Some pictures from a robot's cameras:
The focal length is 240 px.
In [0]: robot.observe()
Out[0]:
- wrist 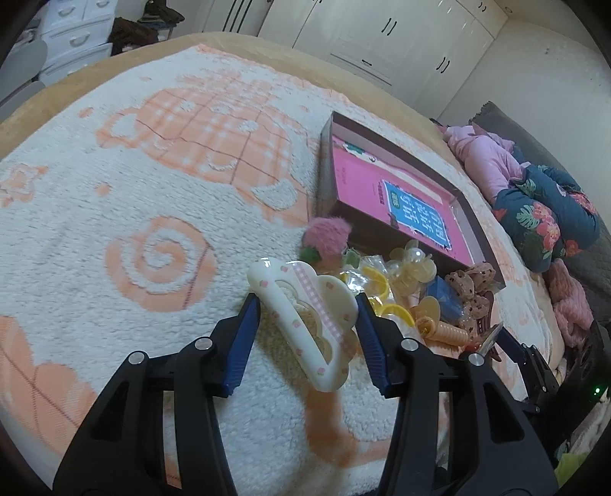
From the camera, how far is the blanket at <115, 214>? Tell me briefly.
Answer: I'd say 4.8 inches.
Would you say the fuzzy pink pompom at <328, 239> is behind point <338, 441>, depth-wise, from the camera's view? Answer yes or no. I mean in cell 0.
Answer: Yes.
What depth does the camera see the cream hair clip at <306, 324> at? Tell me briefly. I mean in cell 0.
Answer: It's about 4.1 inches away.
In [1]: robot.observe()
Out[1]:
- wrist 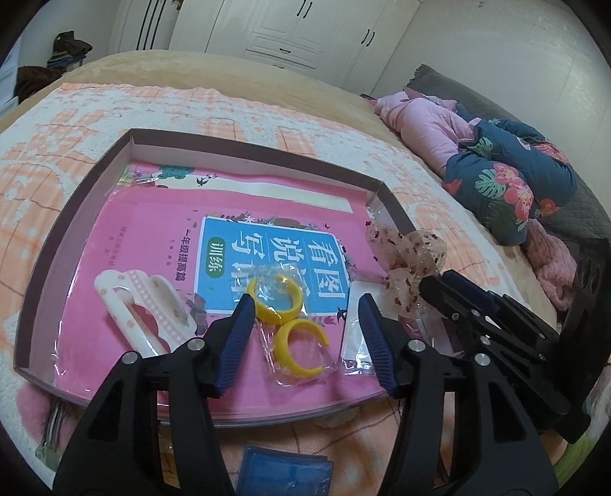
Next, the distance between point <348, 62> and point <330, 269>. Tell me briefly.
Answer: Around 111.3 inches, point to point.
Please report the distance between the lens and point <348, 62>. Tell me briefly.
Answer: Depth: 81.2 inches.
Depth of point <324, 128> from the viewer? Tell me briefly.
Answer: Close to 18.5 inches.
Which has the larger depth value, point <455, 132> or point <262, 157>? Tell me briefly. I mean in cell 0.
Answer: My answer is point <455, 132>.
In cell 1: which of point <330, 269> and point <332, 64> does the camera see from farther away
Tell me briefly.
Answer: Looks like point <332, 64>.
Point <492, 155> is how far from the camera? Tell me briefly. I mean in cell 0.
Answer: That's 28.9 inches.
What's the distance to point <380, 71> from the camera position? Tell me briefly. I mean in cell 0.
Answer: Approximately 79.8 inches.
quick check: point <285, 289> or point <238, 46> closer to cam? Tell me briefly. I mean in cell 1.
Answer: Looks like point <285, 289>.
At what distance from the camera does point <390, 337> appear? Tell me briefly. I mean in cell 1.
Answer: Point <390, 337> sits about 3.3 inches away.
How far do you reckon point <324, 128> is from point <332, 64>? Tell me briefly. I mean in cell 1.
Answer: I'd say 93.1 inches.
